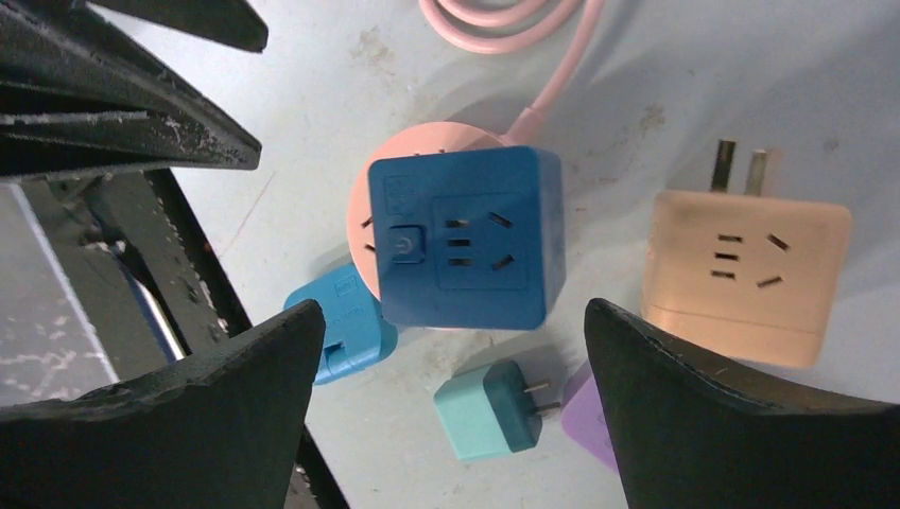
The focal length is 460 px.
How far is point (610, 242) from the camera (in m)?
0.223
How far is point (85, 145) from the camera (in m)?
0.143
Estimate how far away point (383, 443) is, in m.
0.284
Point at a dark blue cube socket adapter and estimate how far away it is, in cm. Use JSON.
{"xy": [467, 206], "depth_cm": 14.7}
